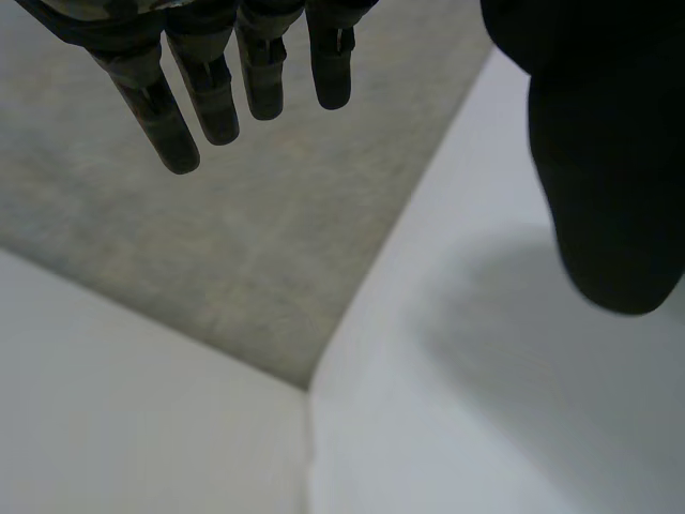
Please estimate how far point x=397, y=222 lies from point x=62, y=164.
[A] 37.8 centimetres
[B] 19.3 centimetres
[C] 9.9 centimetres
[D] 73.8 centimetres
A
How far is point x=125, y=347 located from point x=361, y=233?
[A] 3.5 centimetres
[B] 14.2 centimetres
[C] 7.0 centimetres
[D] 28.4 centimetres
D
please estimate depth for point x=20, y=160
[A] 9.3 centimetres
[B] 4.3 centimetres
[C] 20.3 centimetres
[D] 44.4 centimetres
D
camera to point x=62, y=164 distance pls
[A] 26.1 centimetres
[B] 45.1 centimetres
[C] 77.7 centimetres
[D] 15.1 centimetres
B
the depth at point x=361, y=233?
[A] 50.6 centimetres
[B] 90.1 centimetres
A
What depth would a depth sensor at the camera report for point x=302, y=184?
[A] 23.5 centimetres
[B] 48.8 centimetres
[C] 11.4 centimetres
B
